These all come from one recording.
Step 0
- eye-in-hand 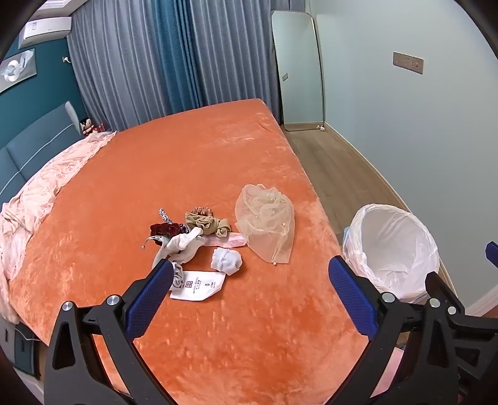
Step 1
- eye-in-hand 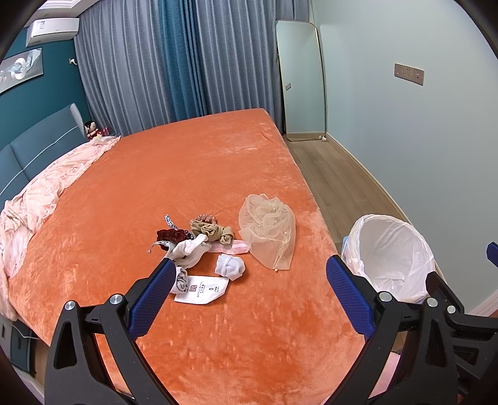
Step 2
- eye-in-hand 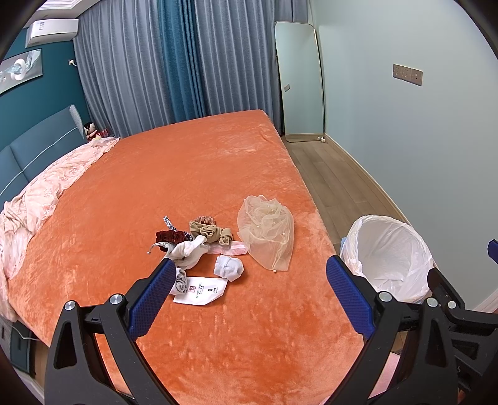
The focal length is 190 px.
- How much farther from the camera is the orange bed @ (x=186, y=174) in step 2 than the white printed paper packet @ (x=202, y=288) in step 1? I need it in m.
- 0.402 metres
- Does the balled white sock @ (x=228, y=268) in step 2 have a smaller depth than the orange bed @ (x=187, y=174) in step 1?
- Yes
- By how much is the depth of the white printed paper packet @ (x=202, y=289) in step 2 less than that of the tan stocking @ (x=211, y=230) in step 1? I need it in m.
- 0.079 metres
